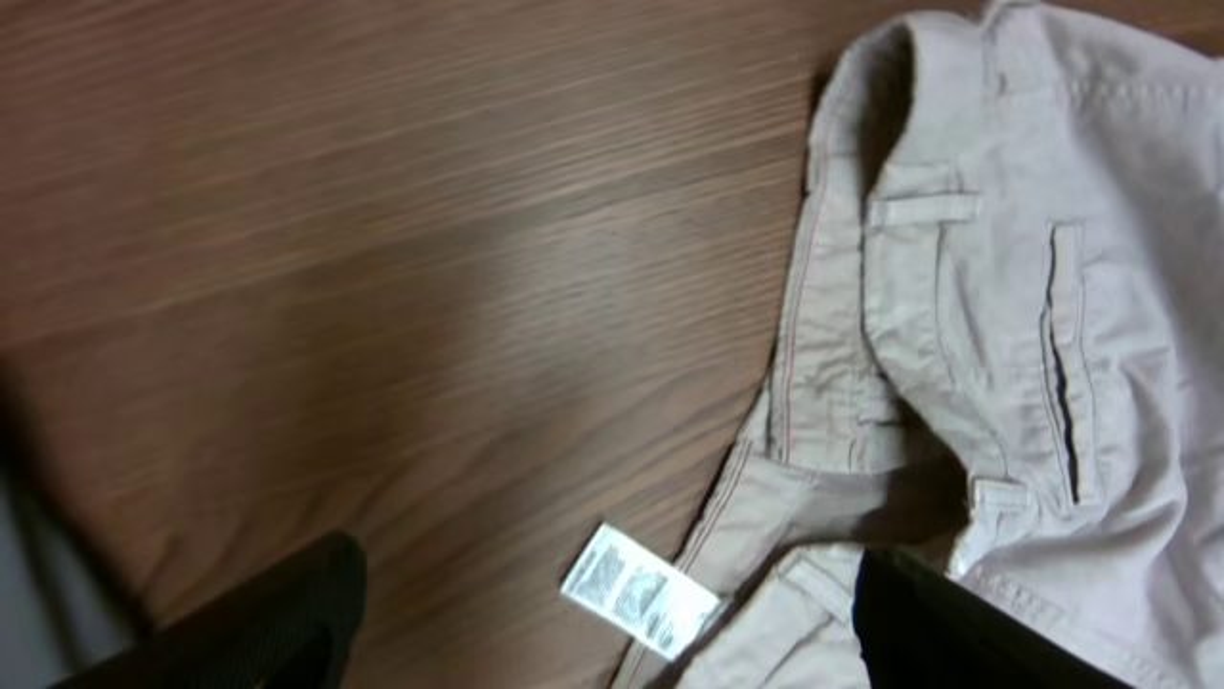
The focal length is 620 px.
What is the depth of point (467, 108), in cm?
26.7
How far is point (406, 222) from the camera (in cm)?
26.6
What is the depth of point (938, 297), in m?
0.29
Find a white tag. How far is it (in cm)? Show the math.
Location: (622, 582)
Endpoints: (620, 625), (662, 561)
Apparent size = √((662 - 620)² + (625 - 561)²) = 77 px
Physical size ≈ 3.6 cm
Depth = focal length · physical size / apparent size = 620 · 3.6 / 77 = 29.0 cm
